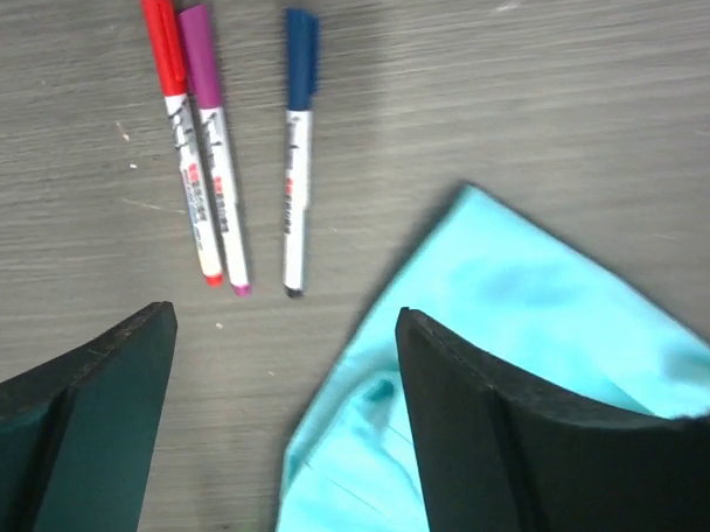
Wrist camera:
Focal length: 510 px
<question>In the camera view, which horizontal direction from the gripper is the purple cap near (196, 21) in?
(1) right (2) left</question>
<answer>(2) left</answer>
<question>Is the gripper to the right or left of the red cap near (154, 0) in the image?
(1) left (2) right</question>
<answer>(2) right</answer>
<question>So in this shot, is the blue cap near (303, 21) right or left of the red cap near (154, 0)?
(1) right (2) left</question>
<answer>(1) right</answer>
